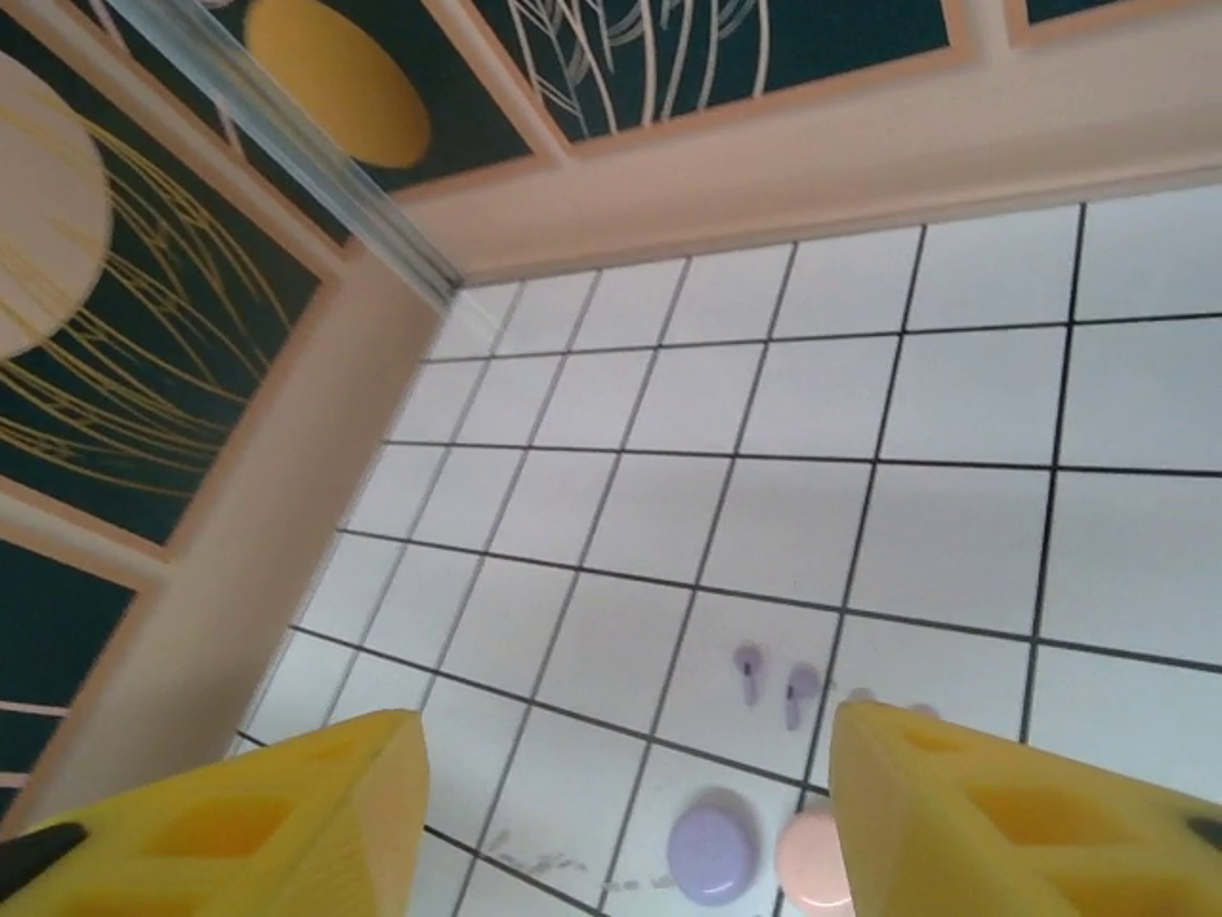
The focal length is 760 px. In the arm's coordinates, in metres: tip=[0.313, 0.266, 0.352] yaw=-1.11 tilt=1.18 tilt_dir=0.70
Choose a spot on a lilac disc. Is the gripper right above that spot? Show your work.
Lilac disc: pixel (711, 849)
Spot straight below the gripper: below the image
Offset right in the image ≈ -0.132 m
Offset up in the image ≈ 0.050 m
Image right, in the arm's axes = (cos(yaw), sin(yaw)) = (cos(-1.11), sin(-1.11)) = (0.445, -0.896)
Image up, in the arm's axes = (-sin(yaw), cos(yaw)) = (0.896, 0.445)
Move = offset right × image right + offset up × image up = -0.132 × (0.445, -0.896) + 0.050 × (0.896, 0.445) = (-0.014, 0.141) m
New position = tip + move = (0.313, 0.266) + (-0.014, 0.141) = (0.299, 0.407) m
Distance to move = √((-0.014)² + 0.141²) = 0.142 m
Lined up (within 0.02 m)? 0.142 ≥ 0.02, so no
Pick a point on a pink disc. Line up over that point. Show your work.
Pink disc: pixel (821, 866)
Spot straight below the gripper: below the image
Offset right in the image ≈ -0.075 m
Offset up in the image ≈ 0.037 m
Image right, in the arm's axes = (cos(yaw), sin(yaw)) = (cos(-1.11), sin(-1.11)) = (0.445, -0.896)
Image up, in the arm's axes = (-sin(yaw), cos(yaw)) = (0.896, 0.445)
Move = offset right × image right + offset up × image up = -0.075 × (0.445, -0.896) + 0.037 × (0.896, 0.445) = (0.000, 0.084) m
New position = tip + move = (0.313, 0.266) + (0.000, 0.084) = (0.313, 0.350) m
Distance to move = √(0.000² + 0.084²) = 0.084 m
Lined up before the move (within 0.02 m)? 0.084 ≥ 0.02, so no
